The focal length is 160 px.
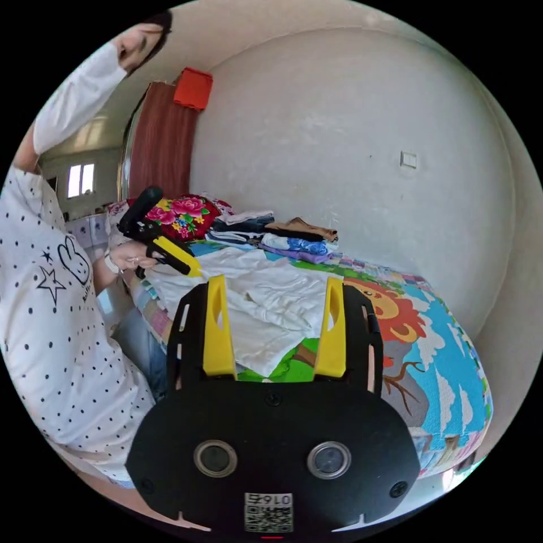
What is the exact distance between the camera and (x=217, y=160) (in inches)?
54.59

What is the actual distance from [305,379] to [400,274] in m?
1.082

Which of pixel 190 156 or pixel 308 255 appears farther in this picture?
pixel 190 156

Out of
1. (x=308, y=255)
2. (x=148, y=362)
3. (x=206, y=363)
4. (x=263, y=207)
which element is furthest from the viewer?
(x=263, y=207)

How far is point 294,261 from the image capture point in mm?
879

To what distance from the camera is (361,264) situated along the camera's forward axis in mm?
1002

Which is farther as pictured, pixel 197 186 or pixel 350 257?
pixel 197 186

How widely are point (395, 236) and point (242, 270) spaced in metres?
1.079

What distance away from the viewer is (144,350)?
44.2 centimetres

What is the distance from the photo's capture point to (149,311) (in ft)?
1.395

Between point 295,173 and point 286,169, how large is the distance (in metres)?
0.093

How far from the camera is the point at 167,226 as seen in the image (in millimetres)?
907

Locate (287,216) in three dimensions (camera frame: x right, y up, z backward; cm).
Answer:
(11.2, 50.5, -127.1)

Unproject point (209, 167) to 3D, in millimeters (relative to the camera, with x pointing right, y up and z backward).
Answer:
(-728, 1233, -1460)

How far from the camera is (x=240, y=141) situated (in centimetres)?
120.0

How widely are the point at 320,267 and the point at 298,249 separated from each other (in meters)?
0.166

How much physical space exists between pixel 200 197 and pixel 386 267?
169.3cm

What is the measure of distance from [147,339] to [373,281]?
1.025 m

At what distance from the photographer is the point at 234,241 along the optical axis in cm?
103.8

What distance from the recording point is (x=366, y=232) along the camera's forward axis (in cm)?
102.3

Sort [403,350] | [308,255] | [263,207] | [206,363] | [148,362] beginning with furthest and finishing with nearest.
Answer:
1. [263,207]
2. [308,255]
3. [148,362]
4. [403,350]
5. [206,363]

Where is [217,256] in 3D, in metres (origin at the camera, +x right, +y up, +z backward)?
(-0.270, 0.100, -0.725)
